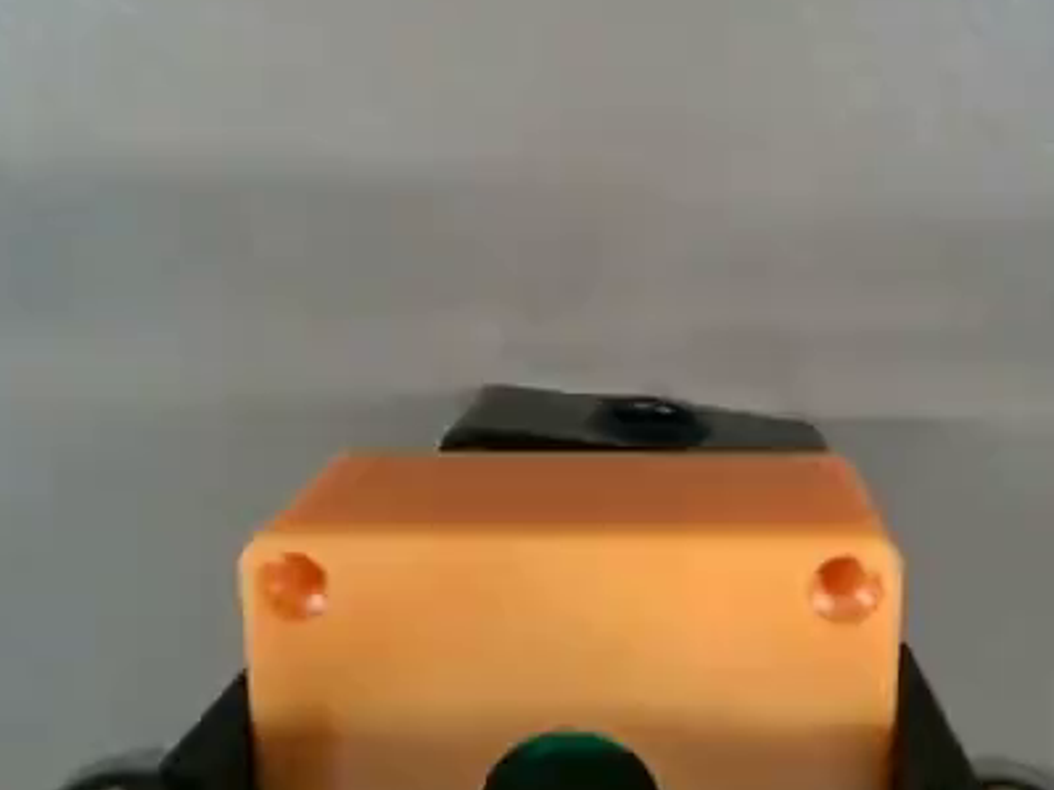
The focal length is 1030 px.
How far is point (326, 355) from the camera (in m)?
0.201
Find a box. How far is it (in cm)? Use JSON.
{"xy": [574, 743], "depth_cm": 11.9}
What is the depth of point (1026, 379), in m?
0.201
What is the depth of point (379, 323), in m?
0.200
